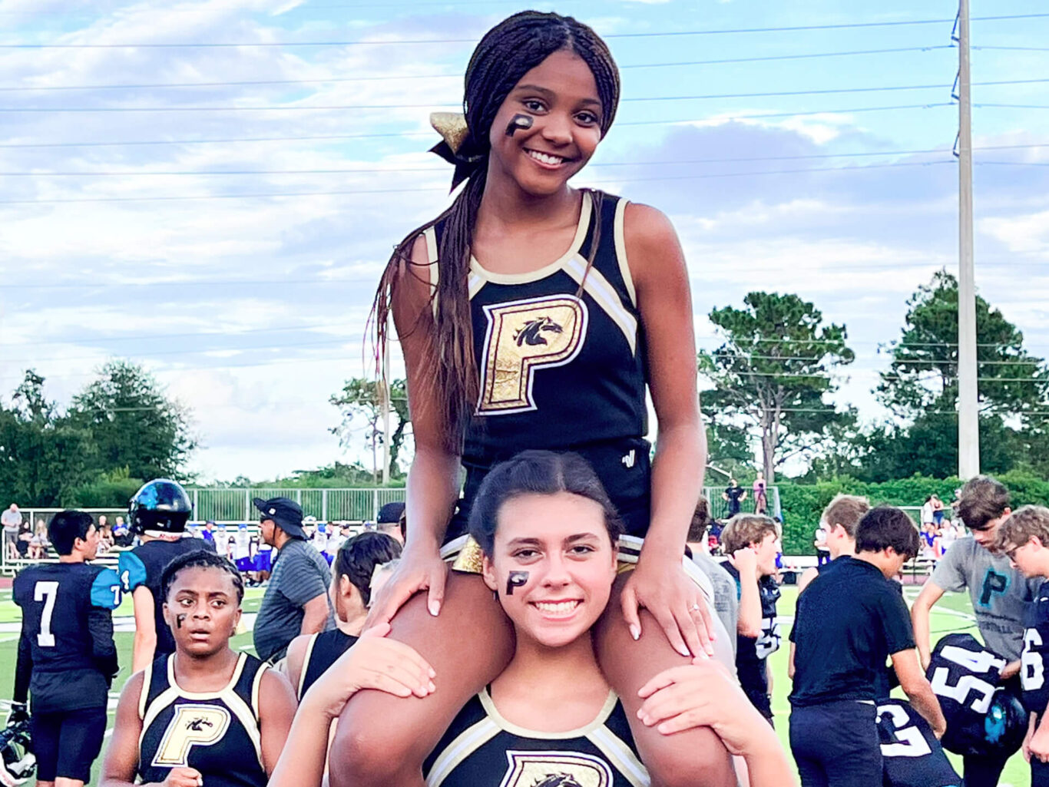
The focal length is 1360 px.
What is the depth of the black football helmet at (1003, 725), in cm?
705.5
